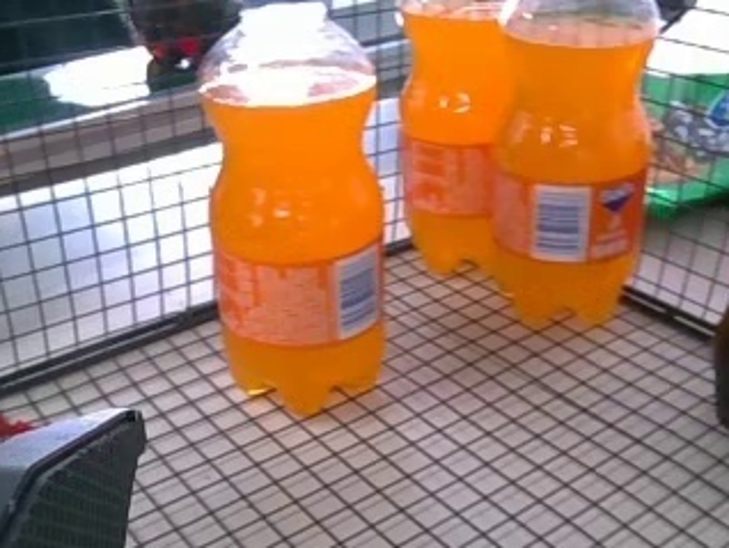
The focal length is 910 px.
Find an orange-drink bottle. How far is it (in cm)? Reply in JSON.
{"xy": [287, 83], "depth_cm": 28.3}
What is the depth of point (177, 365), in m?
0.38
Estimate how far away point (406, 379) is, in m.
0.36
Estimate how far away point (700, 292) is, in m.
0.41
